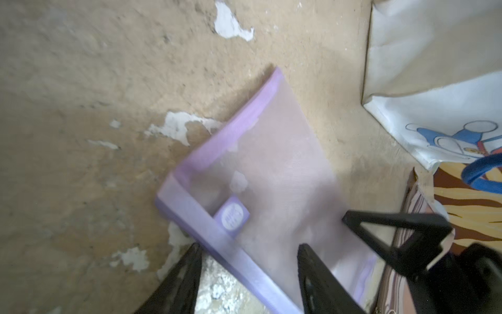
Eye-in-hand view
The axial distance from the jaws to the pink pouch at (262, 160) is 0.049 m.
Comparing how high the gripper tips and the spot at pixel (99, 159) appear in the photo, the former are lower.
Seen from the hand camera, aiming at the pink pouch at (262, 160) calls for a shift up.
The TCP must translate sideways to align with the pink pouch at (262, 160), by 0.009 m to the right.
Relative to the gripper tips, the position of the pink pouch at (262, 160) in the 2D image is higher.
